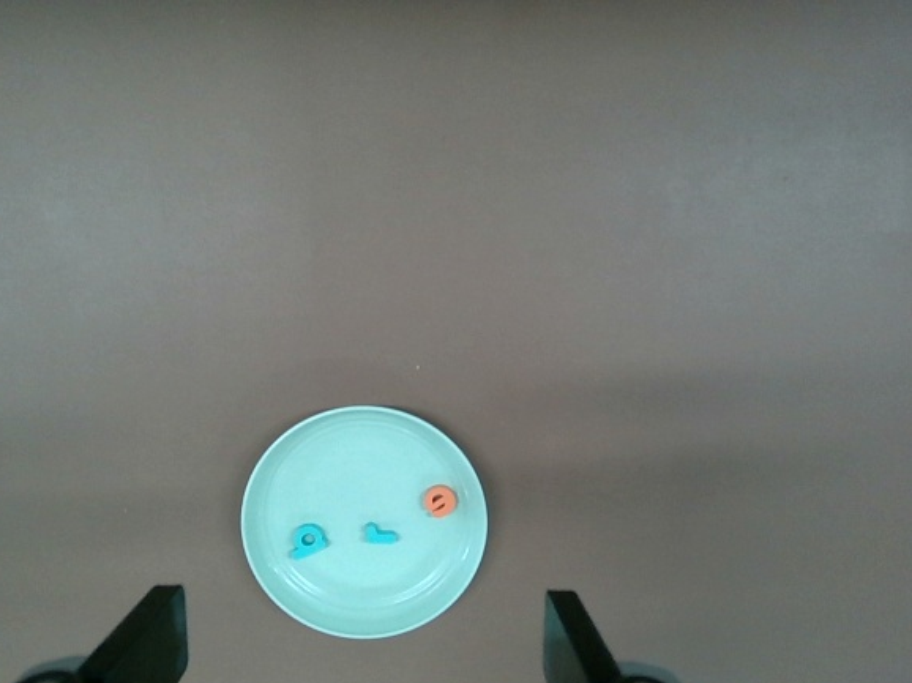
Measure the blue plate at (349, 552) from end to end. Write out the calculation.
True span ≈ 19.7 cm
Opposite edges: (279, 438), (448, 606)
Span in pixels = √((448 − 279)² + (606 − 438)²) = 238 px
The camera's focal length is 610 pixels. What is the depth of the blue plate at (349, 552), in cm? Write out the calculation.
Distance = focal length × true span / span in pixels = 610 × 19.7 / 238 = 50.5 cm
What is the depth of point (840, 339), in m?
0.50
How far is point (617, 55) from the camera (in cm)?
46.1
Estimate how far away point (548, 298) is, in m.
0.49
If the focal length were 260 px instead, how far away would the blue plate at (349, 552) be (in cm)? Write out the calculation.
Distance = focal length × true span / span in pixels = 260 × 19.7 / 238 = 21.5 cm
